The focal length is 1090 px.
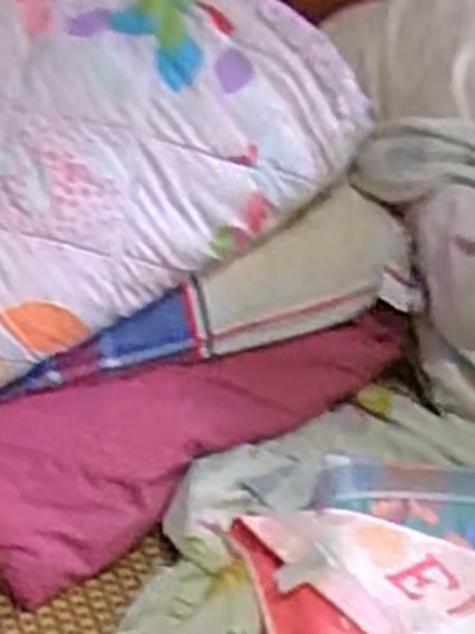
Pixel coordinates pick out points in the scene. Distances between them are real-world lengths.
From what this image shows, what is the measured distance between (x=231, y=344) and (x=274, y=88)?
0.670ft

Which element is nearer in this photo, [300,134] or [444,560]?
[444,560]

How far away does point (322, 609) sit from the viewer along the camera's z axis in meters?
0.690

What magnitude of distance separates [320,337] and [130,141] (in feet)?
0.783

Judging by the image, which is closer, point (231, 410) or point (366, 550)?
point (366, 550)

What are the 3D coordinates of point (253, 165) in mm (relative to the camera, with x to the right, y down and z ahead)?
(10, -117, 890)

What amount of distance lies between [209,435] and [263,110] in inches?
10.13

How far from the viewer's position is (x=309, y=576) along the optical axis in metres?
0.712

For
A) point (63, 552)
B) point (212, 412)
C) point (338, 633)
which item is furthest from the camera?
point (212, 412)

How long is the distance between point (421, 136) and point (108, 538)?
16.28 inches

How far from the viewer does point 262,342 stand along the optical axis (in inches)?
36.74

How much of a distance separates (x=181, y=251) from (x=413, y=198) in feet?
0.640

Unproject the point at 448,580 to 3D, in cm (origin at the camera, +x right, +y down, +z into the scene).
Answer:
(13.4, 16.8, 69.8)

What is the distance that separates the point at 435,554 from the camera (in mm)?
713

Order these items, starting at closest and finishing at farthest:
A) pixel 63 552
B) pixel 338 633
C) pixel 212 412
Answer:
1. pixel 338 633
2. pixel 63 552
3. pixel 212 412

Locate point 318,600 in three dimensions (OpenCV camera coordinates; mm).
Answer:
(53, 183, 698)

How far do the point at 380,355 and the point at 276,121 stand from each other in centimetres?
23.0

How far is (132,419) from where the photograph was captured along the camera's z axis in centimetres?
85.4

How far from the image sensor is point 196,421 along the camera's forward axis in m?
0.859

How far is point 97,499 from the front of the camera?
806 mm

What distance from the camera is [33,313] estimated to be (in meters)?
0.810

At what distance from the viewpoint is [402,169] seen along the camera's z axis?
3.086 feet

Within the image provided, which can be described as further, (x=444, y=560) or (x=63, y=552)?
(x=63, y=552)
